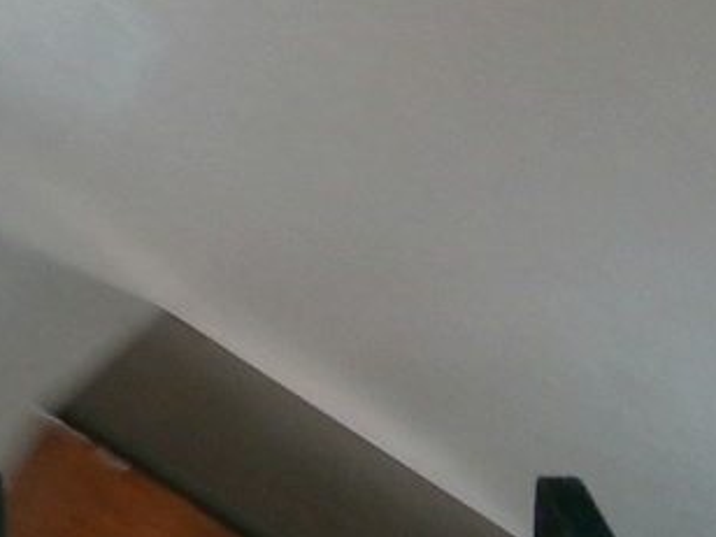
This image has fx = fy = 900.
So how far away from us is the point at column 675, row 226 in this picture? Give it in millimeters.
491 mm.
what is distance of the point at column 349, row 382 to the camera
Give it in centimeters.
48.9 cm.
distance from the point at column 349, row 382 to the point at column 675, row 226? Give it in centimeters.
19.4 cm.
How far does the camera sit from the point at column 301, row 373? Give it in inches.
19.2 in.
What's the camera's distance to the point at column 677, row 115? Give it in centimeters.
48.6 cm.
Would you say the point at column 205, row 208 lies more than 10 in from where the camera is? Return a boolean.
True
